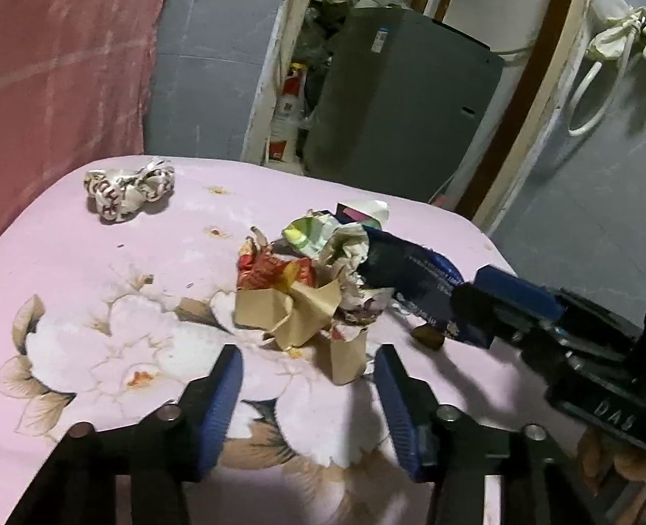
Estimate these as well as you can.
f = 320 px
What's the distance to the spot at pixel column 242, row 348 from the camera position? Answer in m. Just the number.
0.13
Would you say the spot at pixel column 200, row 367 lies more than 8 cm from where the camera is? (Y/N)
Y
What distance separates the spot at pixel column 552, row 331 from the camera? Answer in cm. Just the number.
10
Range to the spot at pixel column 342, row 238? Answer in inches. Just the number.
6
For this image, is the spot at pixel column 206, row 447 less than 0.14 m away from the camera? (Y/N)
Y
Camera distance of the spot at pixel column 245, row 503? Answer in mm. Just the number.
82
